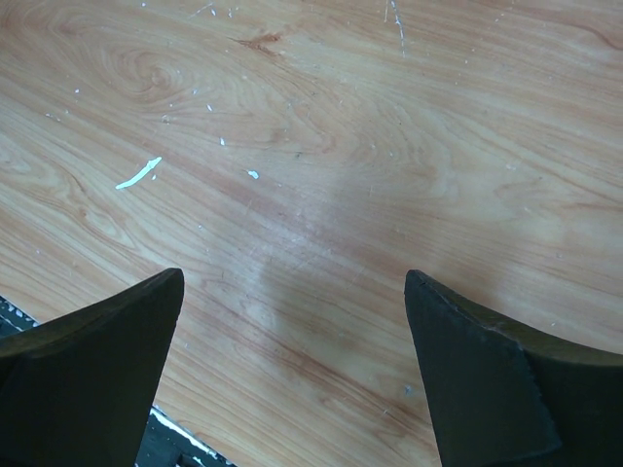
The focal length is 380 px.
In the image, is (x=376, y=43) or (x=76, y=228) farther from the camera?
(x=76, y=228)

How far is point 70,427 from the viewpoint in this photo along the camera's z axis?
8.2cm

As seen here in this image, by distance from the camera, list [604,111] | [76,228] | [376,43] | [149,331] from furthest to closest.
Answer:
[76,228], [376,43], [604,111], [149,331]

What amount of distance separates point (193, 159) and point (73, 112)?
9.3cm

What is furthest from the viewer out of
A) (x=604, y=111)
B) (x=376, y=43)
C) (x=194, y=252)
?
(x=194, y=252)

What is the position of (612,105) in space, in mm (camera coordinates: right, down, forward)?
(125, -52, 154)

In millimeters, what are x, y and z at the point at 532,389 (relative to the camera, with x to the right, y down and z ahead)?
(38, 27, 64)

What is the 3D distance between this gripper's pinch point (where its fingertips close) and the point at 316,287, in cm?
3.7

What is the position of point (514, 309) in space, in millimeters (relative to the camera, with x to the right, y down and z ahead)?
(87, 33, 160)

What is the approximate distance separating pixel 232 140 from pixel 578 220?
165mm

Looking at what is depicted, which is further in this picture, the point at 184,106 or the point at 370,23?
the point at 184,106

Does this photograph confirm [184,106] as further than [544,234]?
Yes

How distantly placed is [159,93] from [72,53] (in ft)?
0.24

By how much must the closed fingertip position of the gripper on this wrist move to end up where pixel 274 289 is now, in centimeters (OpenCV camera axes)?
(-1.1, 1.0, 4.0)

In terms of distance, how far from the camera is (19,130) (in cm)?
24.3

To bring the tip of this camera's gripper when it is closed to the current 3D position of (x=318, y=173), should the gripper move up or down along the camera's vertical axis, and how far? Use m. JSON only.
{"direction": "up", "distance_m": 0.048}

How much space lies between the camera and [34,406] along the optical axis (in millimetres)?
72

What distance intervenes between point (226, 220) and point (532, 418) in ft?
0.53

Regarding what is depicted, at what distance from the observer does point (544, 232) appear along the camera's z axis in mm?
158

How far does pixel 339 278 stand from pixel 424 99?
0.304 ft

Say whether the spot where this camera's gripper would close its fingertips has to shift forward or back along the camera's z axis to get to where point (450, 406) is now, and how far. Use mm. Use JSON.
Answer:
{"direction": "back", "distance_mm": 46}

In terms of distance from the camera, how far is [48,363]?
0.247ft

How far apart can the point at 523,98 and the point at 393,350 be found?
125 millimetres

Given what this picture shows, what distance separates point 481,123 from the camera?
0.17 m

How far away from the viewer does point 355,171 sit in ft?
0.60

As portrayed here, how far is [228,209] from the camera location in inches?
7.83

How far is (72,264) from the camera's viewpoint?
225mm
